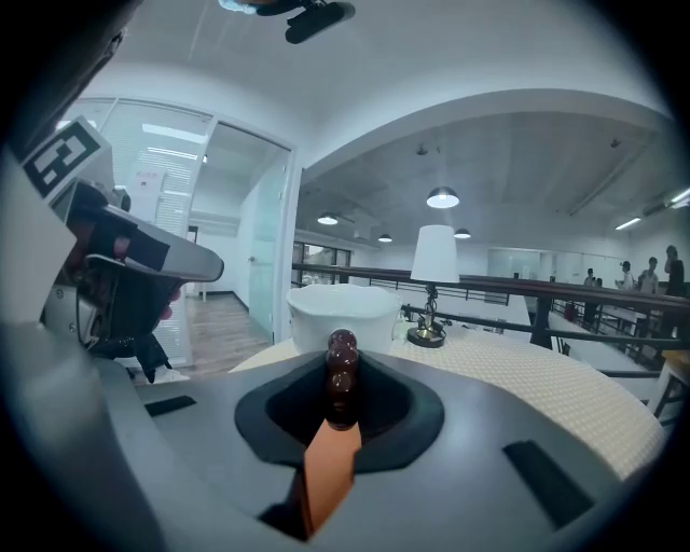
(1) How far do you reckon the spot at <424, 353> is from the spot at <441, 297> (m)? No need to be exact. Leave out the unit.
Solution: 5.3
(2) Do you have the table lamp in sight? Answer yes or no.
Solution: Yes.
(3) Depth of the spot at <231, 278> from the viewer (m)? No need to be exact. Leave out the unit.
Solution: 3.8
